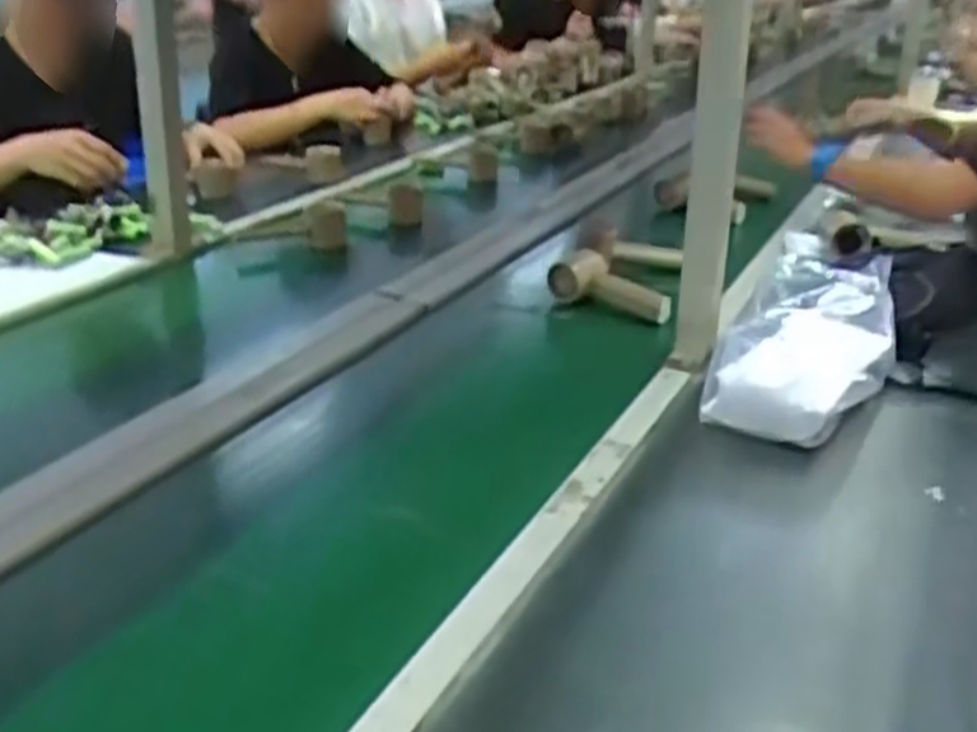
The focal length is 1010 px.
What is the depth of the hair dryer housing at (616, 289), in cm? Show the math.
Edge pixels: (548, 271), (670, 298)
Real size ≈ 14.9 cm
Apparent size = √((670 − 548)² + (298 − 271)²) = 125 px
Distance = focal length × real size ÷ apparent size = 1010 × 14.9 ÷ 125 = 120.4 cm
